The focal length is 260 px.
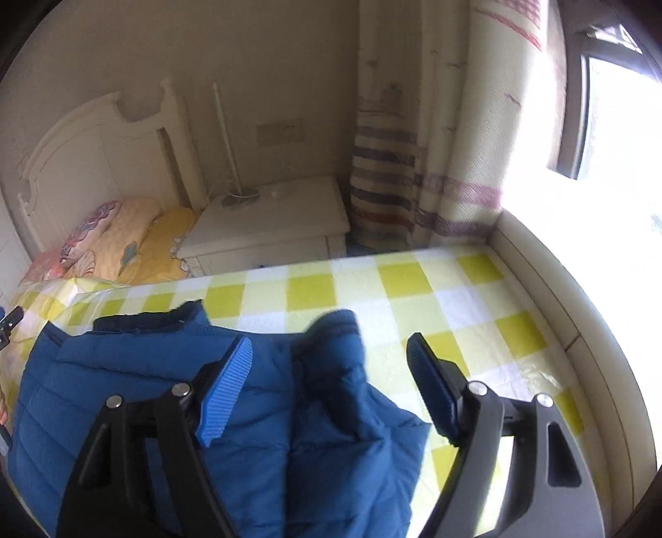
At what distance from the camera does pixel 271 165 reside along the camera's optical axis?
3.014ft

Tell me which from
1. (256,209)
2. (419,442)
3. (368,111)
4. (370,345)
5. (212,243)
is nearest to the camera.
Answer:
(419,442)

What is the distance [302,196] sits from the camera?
84.3 centimetres

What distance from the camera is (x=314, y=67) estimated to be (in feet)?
2.25

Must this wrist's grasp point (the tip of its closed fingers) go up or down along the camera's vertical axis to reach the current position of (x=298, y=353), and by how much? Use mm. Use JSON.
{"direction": "down", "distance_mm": 29}

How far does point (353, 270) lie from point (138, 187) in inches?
42.29

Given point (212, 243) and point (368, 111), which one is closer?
point (368, 111)

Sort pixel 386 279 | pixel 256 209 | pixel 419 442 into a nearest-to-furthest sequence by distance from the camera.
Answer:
pixel 419 442 → pixel 386 279 → pixel 256 209

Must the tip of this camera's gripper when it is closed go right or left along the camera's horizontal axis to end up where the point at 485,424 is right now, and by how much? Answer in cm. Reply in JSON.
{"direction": "right", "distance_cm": 4.2}

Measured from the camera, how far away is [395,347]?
0.775ft

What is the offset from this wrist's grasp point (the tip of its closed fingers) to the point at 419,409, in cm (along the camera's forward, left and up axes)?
(5.6, -7.5, -8.0)

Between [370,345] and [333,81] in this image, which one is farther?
[333,81]

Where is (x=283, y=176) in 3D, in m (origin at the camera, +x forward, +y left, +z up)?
(0.951, 0.186, 0.379)

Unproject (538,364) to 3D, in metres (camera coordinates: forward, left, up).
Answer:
(0.189, -0.219, -0.097)

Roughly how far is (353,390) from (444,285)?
195mm

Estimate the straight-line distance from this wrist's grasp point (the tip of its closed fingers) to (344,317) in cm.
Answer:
6.4

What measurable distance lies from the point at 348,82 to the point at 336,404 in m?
0.96

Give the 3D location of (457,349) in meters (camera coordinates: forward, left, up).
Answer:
(0.224, -0.126, -0.077)

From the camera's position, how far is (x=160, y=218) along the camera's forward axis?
868 mm

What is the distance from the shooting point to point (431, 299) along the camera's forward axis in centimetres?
27.7

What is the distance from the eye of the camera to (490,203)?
11.29 inches

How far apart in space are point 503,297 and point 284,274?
284mm

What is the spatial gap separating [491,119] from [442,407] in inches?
11.53

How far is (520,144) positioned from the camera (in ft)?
0.71

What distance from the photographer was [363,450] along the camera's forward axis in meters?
0.13

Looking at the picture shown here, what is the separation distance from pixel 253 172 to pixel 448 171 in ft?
2.71
